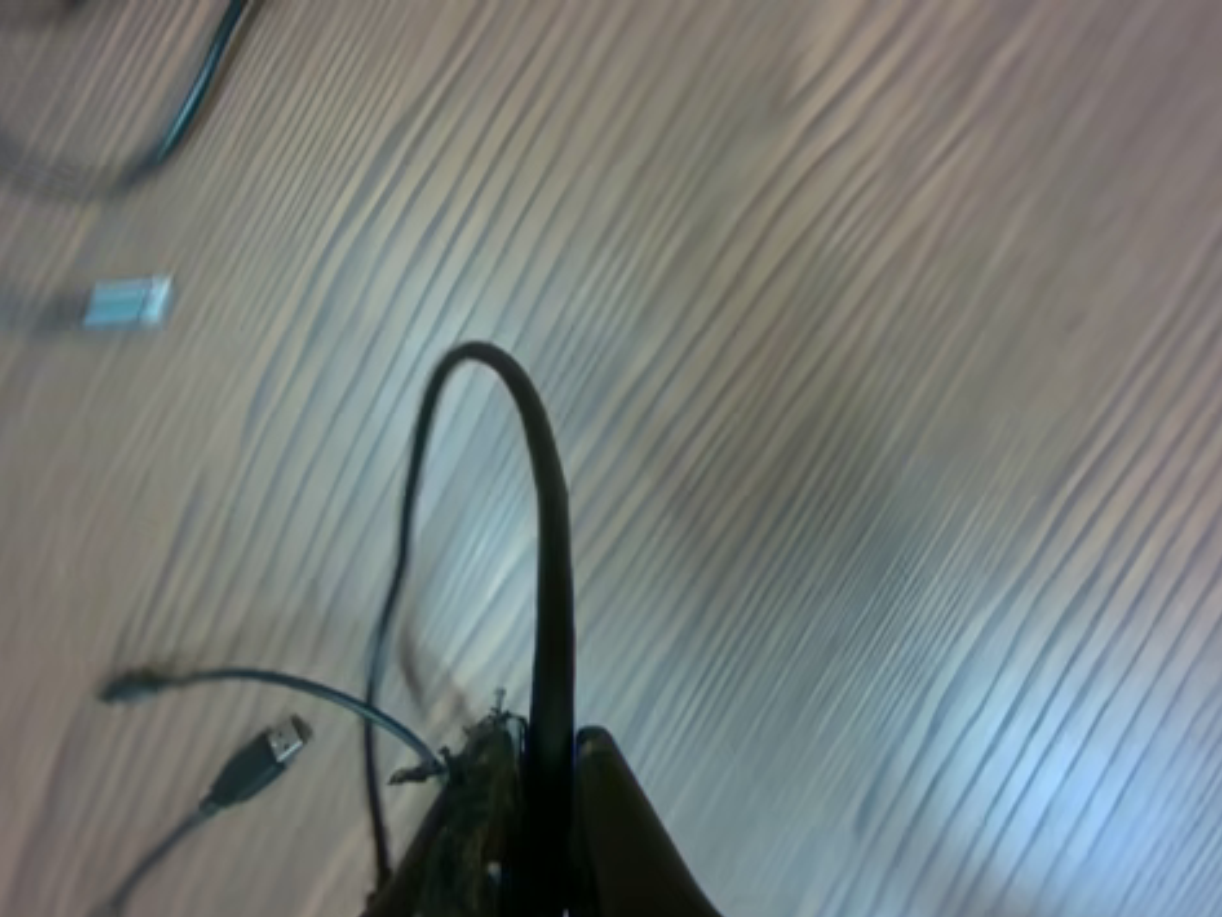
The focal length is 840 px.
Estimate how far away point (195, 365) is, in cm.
32.7
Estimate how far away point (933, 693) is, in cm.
31.8
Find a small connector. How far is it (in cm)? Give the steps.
Location: (125, 300)
Edges: (88, 306), (167, 301)
Apparent size = sqrt((167 - 88)**2 + (306 - 301)**2) = 79 px
Real size ~ 3.2 cm
Depth = focal length * real size / apparent size = 840 * 3.2 / 79 = 34.0 cm
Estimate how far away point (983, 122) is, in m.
0.308
